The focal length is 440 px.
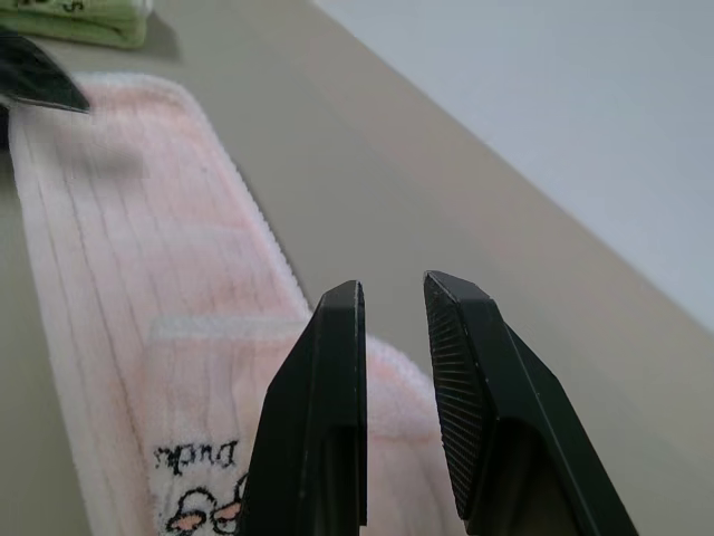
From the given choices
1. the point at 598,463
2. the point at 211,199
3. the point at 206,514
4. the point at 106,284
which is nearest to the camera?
the point at 598,463

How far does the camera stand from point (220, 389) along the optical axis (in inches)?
6.37

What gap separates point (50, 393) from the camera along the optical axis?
0.154 meters

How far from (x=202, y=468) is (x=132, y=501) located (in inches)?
0.86

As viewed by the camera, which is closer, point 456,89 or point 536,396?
point 536,396

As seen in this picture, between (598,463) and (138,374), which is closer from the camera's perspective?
(598,463)

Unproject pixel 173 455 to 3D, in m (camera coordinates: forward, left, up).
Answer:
(0.144, 0.059, -0.062)

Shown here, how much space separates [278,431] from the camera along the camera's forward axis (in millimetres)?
60

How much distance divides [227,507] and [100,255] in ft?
0.415

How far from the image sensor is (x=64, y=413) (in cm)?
14.9

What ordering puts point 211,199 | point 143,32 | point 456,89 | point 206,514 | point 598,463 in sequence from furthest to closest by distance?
point 456,89 > point 143,32 > point 211,199 > point 206,514 > point 598,463

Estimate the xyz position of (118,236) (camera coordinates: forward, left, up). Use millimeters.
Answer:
(211, 112, 15)

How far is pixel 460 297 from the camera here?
7.8cm

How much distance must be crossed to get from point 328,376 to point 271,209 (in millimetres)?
224

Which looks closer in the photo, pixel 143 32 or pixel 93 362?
pixel 93 362

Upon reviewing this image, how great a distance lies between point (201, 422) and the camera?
0.499 feet

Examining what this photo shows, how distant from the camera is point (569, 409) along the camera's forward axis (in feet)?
0.204

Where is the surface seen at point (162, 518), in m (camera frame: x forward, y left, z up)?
(0.132, 0.058, -0.076)

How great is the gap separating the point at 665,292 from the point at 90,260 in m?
0.458

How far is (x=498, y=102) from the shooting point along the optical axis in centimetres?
48.7

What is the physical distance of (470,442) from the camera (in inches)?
2.62

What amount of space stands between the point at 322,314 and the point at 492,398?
31 mm

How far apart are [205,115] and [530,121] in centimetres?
33.3
